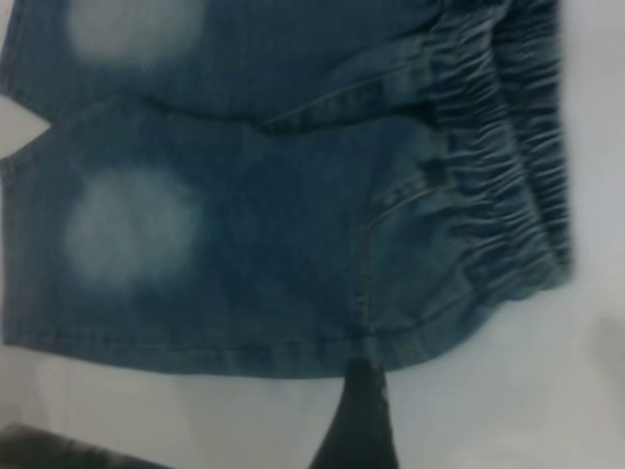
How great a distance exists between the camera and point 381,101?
0.36 m

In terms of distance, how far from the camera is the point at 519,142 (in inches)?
12.74

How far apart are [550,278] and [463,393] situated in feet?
0.27

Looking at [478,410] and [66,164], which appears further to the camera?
[66,164]

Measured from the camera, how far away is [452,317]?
0.33 m

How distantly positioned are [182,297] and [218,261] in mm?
44

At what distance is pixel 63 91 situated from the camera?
553 mm

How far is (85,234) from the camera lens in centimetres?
52.2

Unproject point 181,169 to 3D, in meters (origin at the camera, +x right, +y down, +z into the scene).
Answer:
(-0.097, -0.054, 0.460)

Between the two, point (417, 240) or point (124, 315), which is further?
point (124, 315)

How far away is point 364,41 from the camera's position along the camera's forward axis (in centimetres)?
36.7

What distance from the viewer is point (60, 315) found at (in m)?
0.53

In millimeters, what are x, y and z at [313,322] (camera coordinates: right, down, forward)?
(4, 54, 388)

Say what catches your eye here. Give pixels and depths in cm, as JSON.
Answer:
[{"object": "waistband", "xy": [498, 176], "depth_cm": 31.9}]

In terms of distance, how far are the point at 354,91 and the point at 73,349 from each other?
33.4cm

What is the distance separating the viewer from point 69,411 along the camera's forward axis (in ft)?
1.71

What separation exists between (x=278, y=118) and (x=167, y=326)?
0.18 meters

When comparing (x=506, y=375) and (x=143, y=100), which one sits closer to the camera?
(x=506, y=375)
